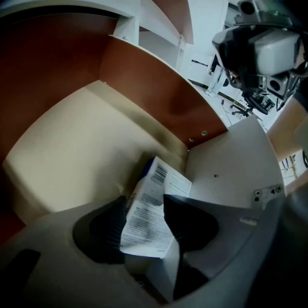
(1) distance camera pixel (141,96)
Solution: 16 cm
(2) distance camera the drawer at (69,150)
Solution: 9 cm
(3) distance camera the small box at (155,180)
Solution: 12 cm
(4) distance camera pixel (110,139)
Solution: 13 cm
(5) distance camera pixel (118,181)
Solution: 12 cm
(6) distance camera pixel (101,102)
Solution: 14 cm
